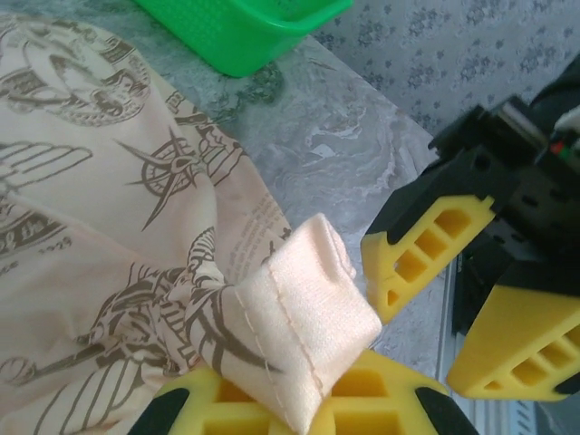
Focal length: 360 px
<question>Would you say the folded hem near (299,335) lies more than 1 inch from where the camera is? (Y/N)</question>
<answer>Y</answer>
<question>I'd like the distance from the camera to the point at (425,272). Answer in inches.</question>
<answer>roughly 5 inches</answer>
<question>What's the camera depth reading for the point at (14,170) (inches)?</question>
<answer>roughly 9 inches</answer>
